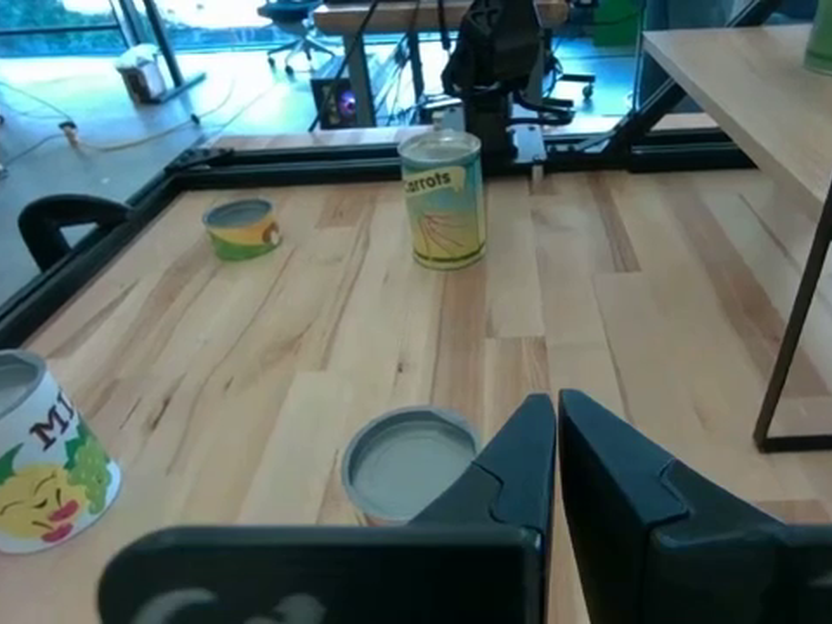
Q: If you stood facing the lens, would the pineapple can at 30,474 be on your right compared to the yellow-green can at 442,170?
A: yes
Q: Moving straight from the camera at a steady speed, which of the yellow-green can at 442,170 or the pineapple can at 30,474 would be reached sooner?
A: the pineapple can
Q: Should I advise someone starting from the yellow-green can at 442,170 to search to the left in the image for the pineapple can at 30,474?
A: yes
